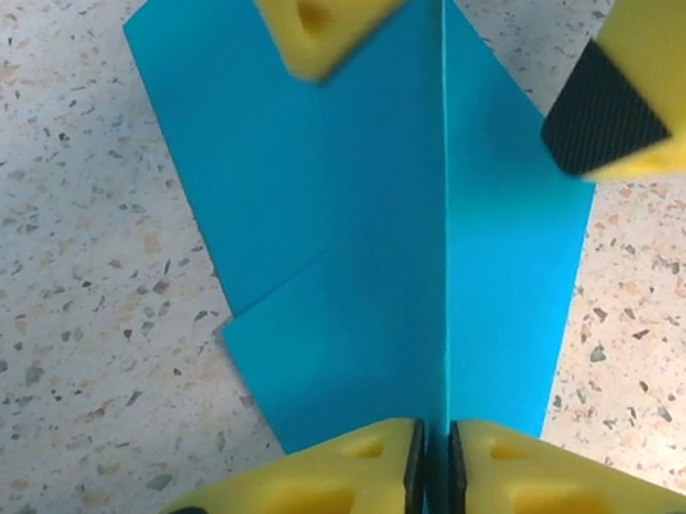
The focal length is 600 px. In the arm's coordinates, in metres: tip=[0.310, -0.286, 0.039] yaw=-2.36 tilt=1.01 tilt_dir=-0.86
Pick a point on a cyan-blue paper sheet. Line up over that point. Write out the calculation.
Cyan-blue paper sheet: pixel (392, 223)
Spot straight below the gripper: (433, 454)
Error right in the picture ~ -0.008 m
Error up in the picture ~ 0.056 m
Picture right, in the arm's axes = (cos(yaw), sin(yaw)) = (cos(-2.36), sin(-2.36)) = (-0.710, -0.704)
Picture up, in the arm's axes = (-sin(yaw), cos(yaw)) = (0.704, -0.710)
Move = error right * picture right + error up * picture up = -0.008 * (-0.710, -0.704) + 0.056 * (0.704, -0.710) = (0.045, -0.034) m
Target = tip + move = (0.310, -0.286) + (0.045, -0.034) = (0.355, -0.320) m
Length of the move = sqrt(0.045**2 + (-0.034)**2) = 0.056 m
Lined up before moving (within 0.02 m)? 0.056 >= 0.02, so no
